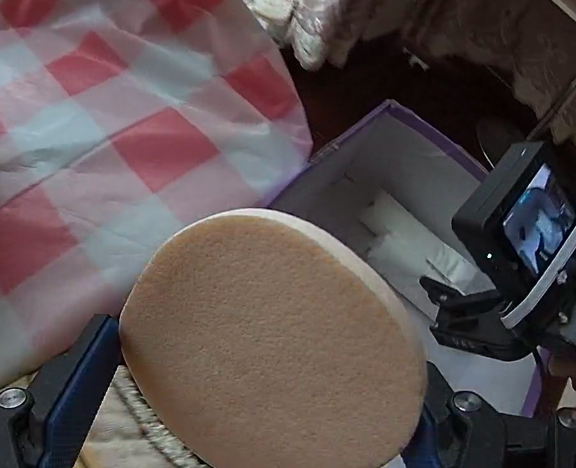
For the log: distance between the box at (399, 156) and the round sponge at (274, 351)? around 334 millimeters
how far point (454, 408) from point (274, 391) around 40 millimeters
is the round sponge at (274, 351) closer than 200 millimeters to the camera yep
